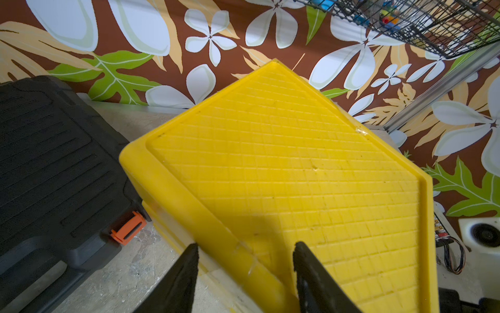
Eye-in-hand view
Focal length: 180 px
Relative to where the hand is now, is the black tool case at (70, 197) left or right? Answer: Confirmed: left.
Along the tool's pointing axis, how far past the tip is the black tool case? (Unit: centimetres) Answer: The black tool case is 9.7 cm ahead.
